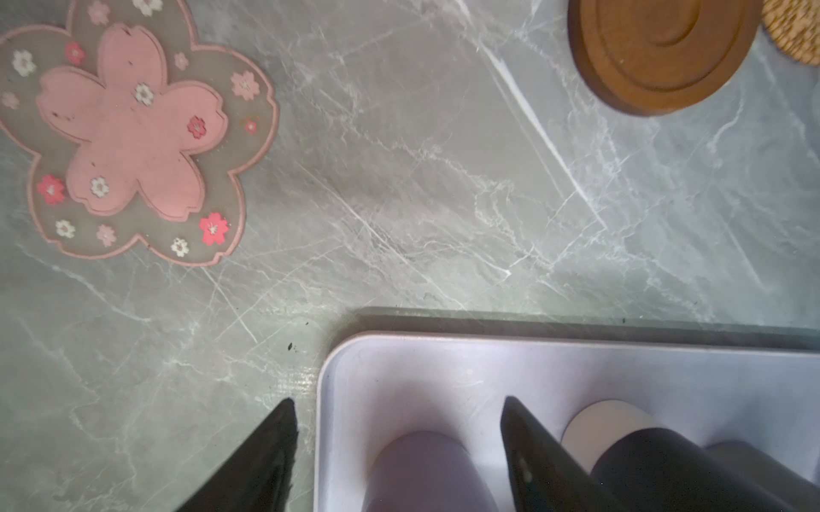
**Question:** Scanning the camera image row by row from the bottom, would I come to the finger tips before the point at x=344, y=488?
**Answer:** No.

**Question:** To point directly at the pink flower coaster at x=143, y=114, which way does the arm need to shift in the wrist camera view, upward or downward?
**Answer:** The answer is up.

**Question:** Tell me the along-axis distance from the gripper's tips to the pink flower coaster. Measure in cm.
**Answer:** Roughly 11.9 centimeters.

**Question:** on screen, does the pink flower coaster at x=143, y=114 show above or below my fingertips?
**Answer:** In the image, the pink flower coaster at x=143, y=114 is above the fingertips.

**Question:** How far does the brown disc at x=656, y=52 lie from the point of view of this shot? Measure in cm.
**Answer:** 16.9 centimeters from the camera.

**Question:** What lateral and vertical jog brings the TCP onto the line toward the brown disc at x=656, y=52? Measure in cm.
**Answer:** The move is 15.4 centimeters right and 11.0 centimeters up.

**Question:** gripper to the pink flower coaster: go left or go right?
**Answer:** Left for the pink flower coaster.

